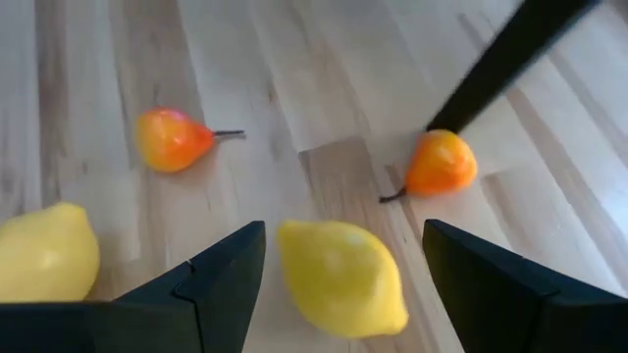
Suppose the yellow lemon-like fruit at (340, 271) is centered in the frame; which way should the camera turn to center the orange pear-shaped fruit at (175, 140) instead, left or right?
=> left
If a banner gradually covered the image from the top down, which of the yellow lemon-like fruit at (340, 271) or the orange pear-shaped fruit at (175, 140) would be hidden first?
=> the orange pear-shaped fruit
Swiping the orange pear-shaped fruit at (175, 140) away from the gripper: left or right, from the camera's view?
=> left
